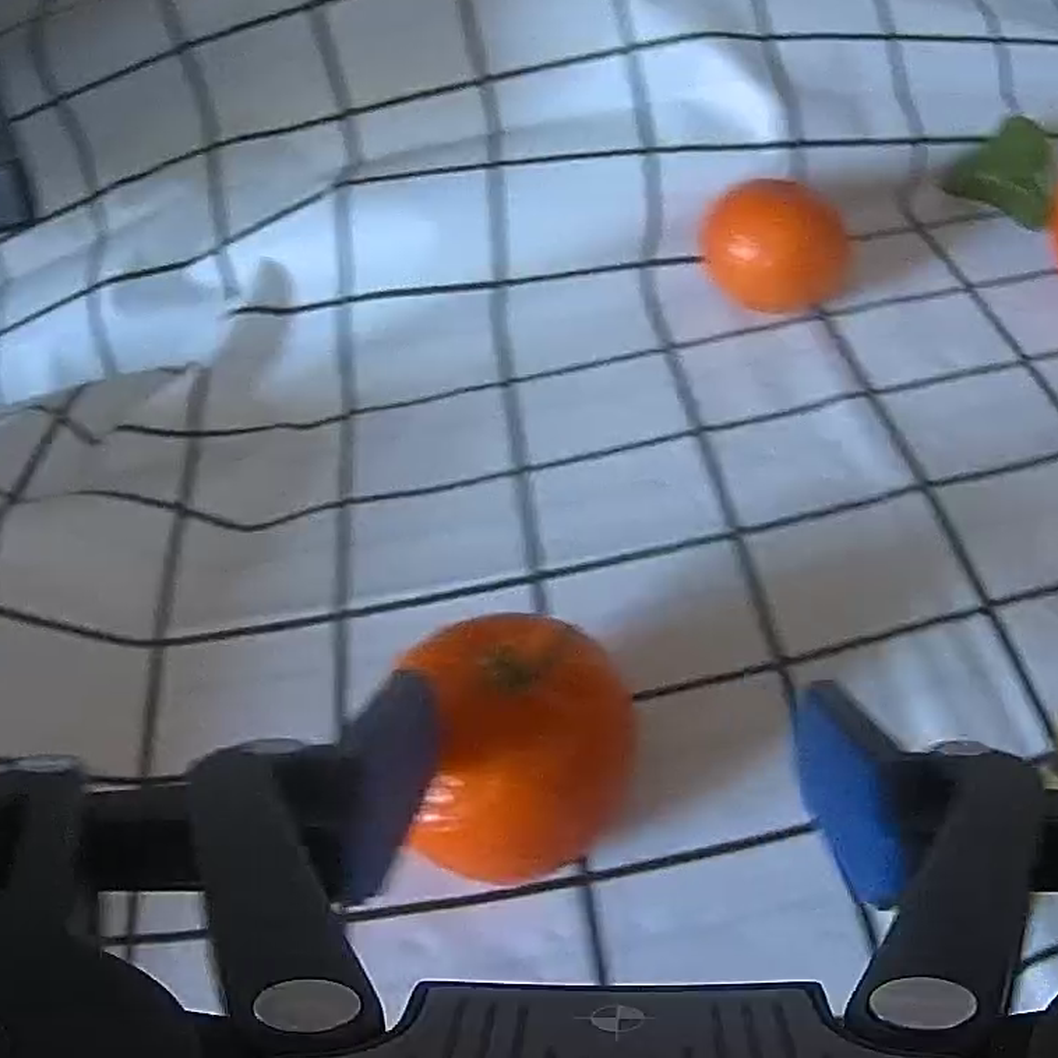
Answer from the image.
**Which direction word would mislead someone about where the small orange @ (776, 249) is relative to the leaf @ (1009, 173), right or left?**
right

**If a caption for this image read 'the leaf is on the left, the small orange @ (776, 249) is on the right', would the caption contain an error?**
yes

